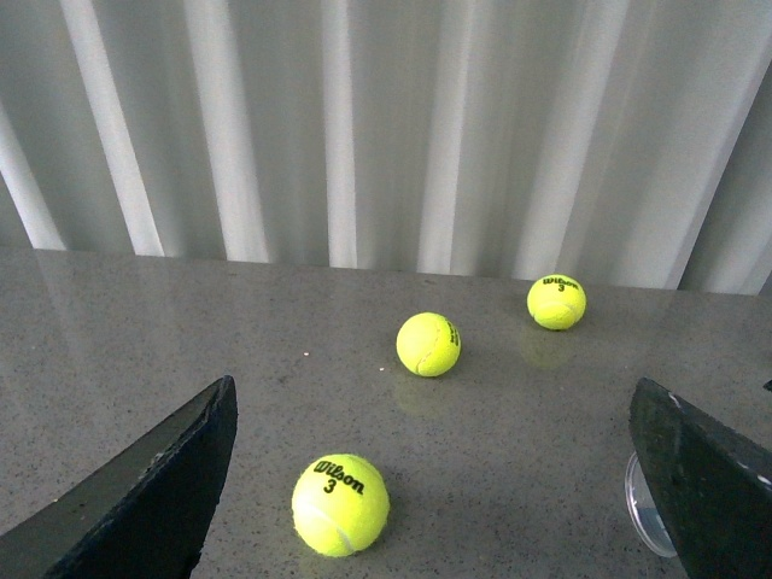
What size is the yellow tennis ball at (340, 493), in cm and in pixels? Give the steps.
Physical size ≈ 6.7 cm
Endpoints: (340, 454), (340, 556)
Apparent size = 556 − 454 = 102 px
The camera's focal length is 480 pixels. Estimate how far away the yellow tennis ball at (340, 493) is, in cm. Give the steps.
Depth = focal length × physical size / apparent size = 480 × 6.7 / 102 = 31.5 cm
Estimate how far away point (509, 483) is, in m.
0.405
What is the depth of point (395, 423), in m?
0.455
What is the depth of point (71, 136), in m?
0.655
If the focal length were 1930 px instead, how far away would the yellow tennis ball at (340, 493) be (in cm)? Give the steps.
Depth = focal length × physical size / apparent size = 1930 × 6.7 / 102 = 126.8 cm
